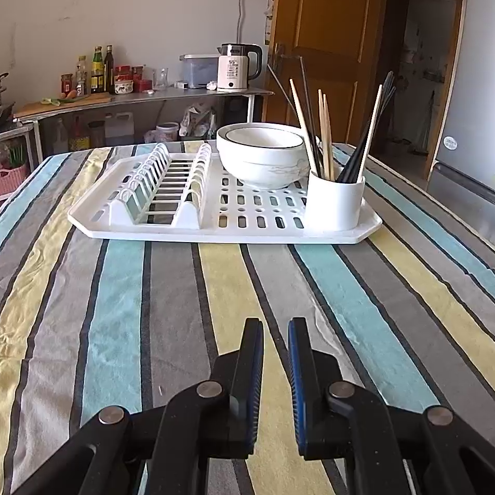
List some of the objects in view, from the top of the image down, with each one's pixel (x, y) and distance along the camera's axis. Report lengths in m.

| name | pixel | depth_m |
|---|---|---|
| clear plastic container | [198, 70] | 1.417 |
| electric kettle | [233, 76] | 1.313 |
| wooden cutting board | [36, 108] | 0.971 |
| clear plastic container | [119, 128] | 1.403 |
| white bowl | [265, 156] | 0.406 |
| white dish rack | [161, 195] | 0.420 |
| white utensil cup | [331, 206] | 0.361 |

